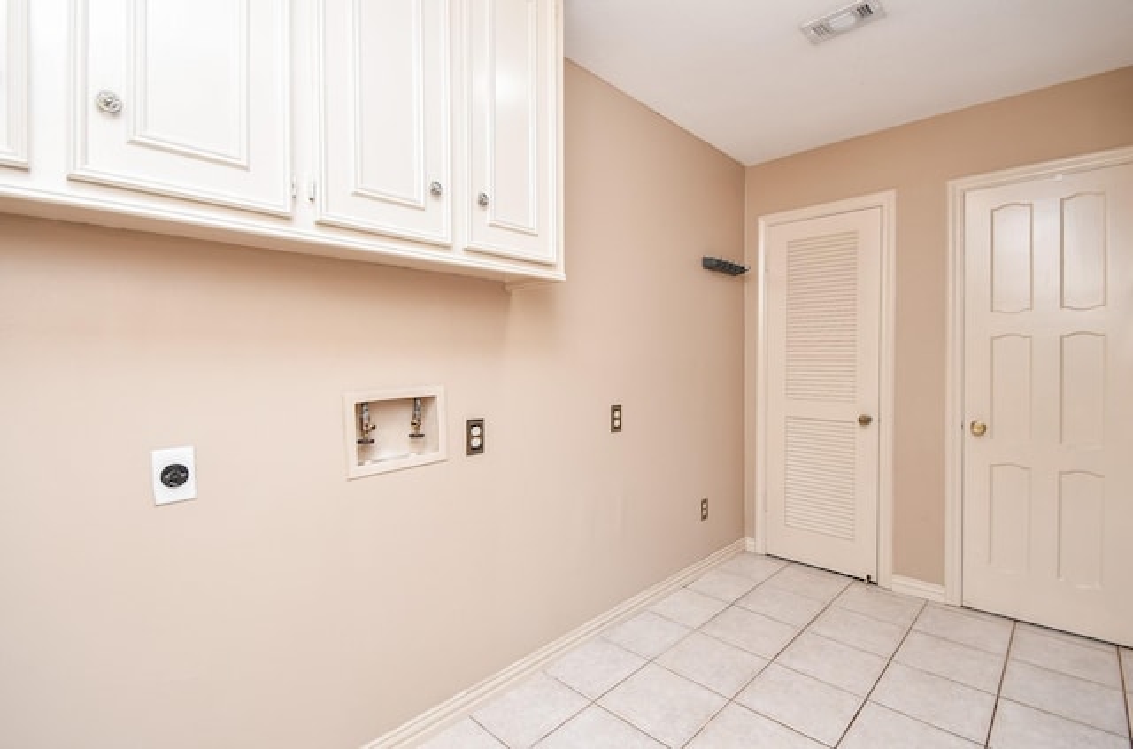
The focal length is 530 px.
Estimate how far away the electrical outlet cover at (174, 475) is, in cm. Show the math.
Endpoints: (173, 447), (173, 503)
Physical size: about 13.5 cm
Size in pixels = 503 - 447 = 56 px
Depth = focal length * physical size / size in pixels = 530 * 13.5 / 56 = 127.8 cm
